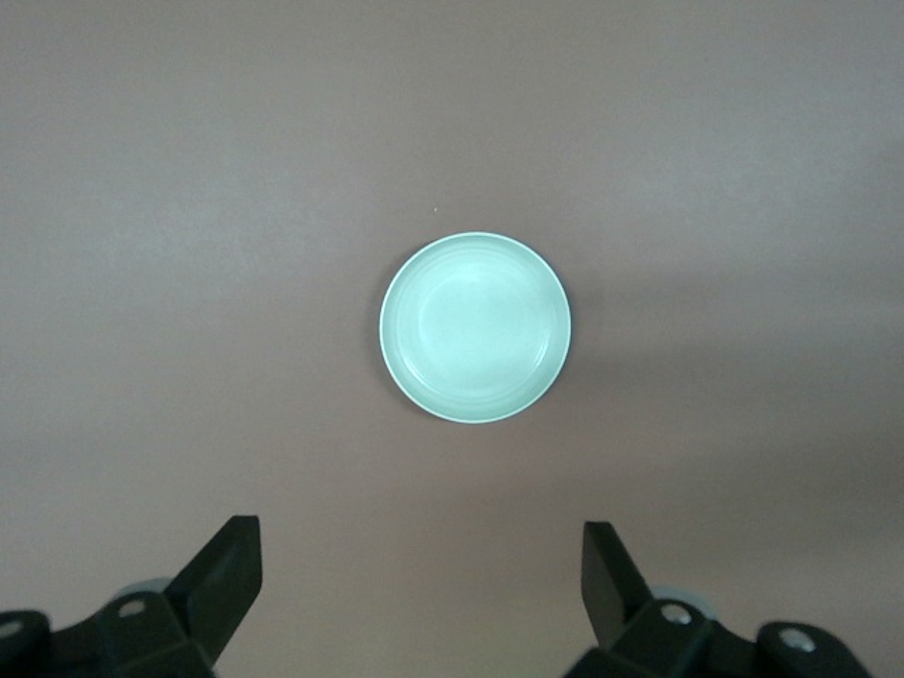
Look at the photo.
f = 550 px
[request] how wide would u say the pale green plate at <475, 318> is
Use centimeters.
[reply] approximately 17.9 centimeters
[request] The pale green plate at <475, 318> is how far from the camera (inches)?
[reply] approximately 21.0 inches
